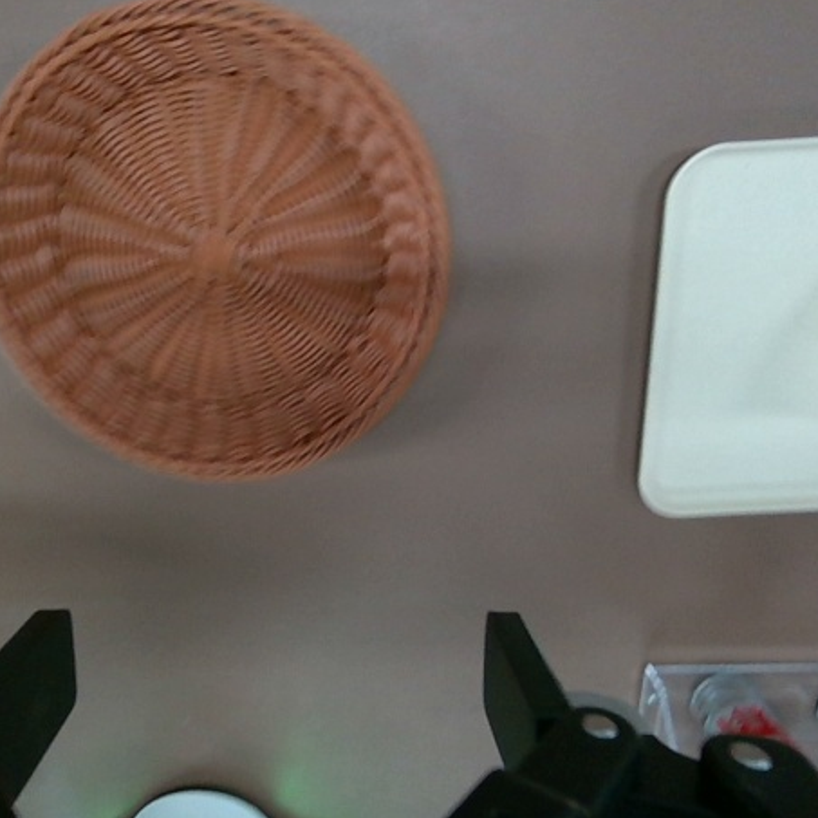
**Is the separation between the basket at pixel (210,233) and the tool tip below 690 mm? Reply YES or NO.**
YES.

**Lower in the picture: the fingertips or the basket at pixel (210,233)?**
The fingertips.

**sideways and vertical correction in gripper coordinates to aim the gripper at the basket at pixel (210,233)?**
70 mm to the left / 109 mm up.

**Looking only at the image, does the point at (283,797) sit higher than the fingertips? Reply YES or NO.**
NO.

